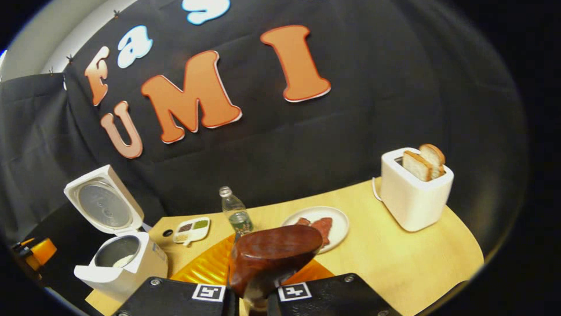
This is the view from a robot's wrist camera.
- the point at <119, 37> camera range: 42.5 centimeters.
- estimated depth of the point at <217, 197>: 74.9 centimeters.
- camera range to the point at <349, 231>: 44.8 centimeters.
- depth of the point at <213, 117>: 61.2 centimeters.
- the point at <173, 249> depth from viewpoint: 52.9 centimeters.
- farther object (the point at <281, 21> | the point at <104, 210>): The point at <281, 21>.
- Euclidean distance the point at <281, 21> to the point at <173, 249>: 101.0 centimeters.
